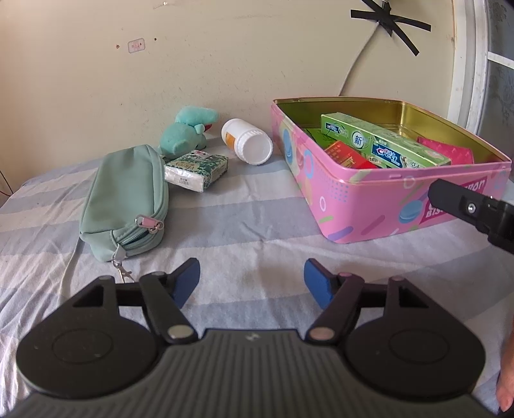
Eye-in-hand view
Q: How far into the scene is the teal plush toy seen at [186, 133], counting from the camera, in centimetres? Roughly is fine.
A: 36 cm
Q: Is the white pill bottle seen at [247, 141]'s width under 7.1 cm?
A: Yes
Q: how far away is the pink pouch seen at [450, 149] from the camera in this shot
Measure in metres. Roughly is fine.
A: 0.24 m
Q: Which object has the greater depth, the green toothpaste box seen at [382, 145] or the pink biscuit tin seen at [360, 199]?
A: The green toothpaste box
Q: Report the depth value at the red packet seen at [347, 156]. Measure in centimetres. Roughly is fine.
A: 24 cm
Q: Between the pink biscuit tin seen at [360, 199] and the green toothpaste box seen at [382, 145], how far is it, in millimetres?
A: 123 mm
